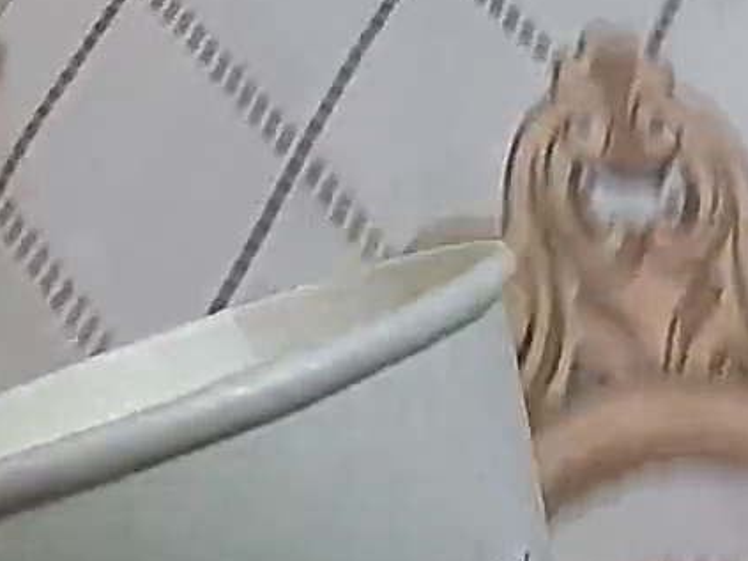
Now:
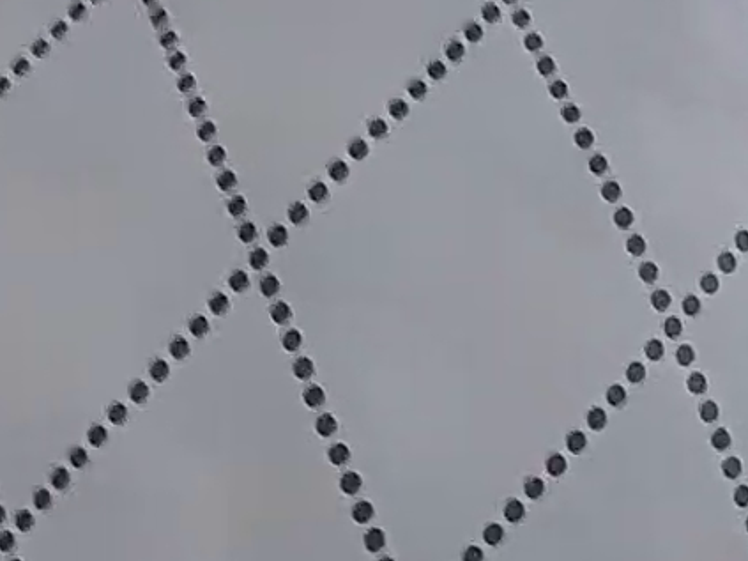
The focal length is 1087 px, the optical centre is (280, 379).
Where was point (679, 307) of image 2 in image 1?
out of view
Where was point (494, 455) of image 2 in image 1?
out of view
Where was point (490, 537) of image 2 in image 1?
out of view
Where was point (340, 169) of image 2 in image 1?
out of view
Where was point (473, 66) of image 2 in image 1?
out of view
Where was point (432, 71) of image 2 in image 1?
out of view
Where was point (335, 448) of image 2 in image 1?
out of view
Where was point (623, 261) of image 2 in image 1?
out of view
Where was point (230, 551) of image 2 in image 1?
out of view
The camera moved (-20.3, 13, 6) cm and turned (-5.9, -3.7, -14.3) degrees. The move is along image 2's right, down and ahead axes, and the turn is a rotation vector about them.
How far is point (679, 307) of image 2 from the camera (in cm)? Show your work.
In image 1: out of view, so can't triangulate
Depth ≈ 16.7 cm
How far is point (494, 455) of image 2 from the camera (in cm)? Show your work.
In image 1: out of view, so can't triangulate
Depth ≈ 16.9 cm
